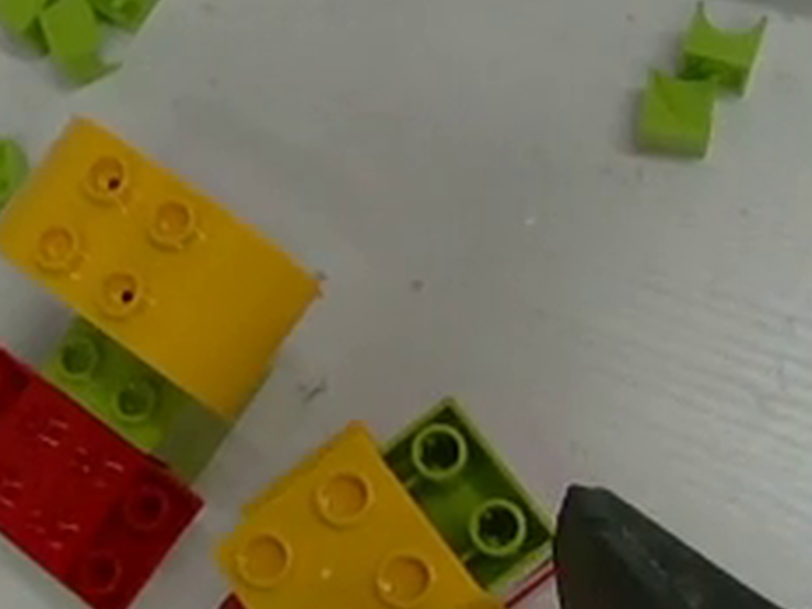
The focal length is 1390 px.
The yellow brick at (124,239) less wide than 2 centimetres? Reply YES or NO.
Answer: NO
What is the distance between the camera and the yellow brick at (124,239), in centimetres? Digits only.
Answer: 25.9
